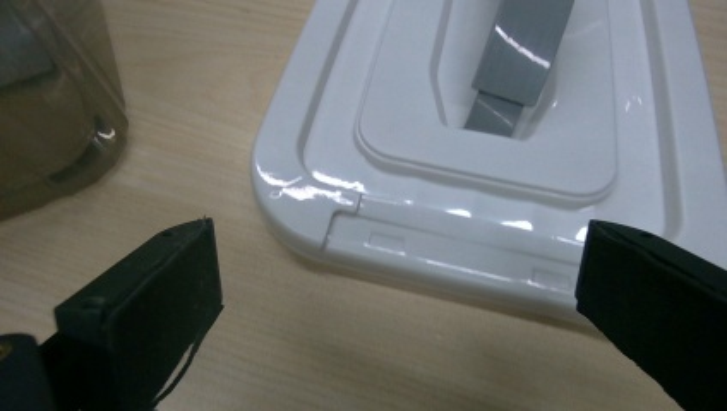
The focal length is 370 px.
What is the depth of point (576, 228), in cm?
12.8
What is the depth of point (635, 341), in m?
0.07
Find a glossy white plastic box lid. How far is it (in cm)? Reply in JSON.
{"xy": [412, 199], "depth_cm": 13.3}
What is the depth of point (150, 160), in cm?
15.0
